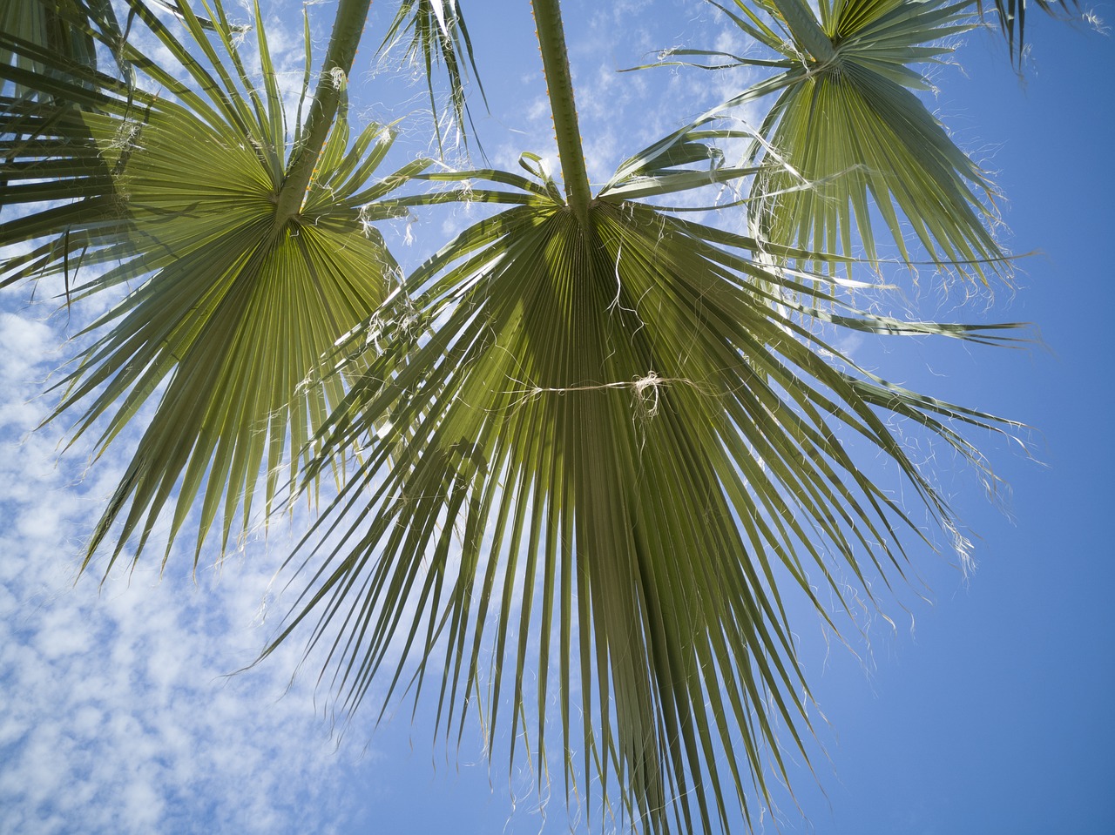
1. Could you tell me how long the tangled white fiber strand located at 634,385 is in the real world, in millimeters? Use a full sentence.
From one end to the other, the tangled white fiber strand located at 634,385 is roughly 320 millimeters.
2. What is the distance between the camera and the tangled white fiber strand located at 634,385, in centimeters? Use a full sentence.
The camera sees the tangled white fiber strand located at 634,385 at a depth of 133.2 centimeters.
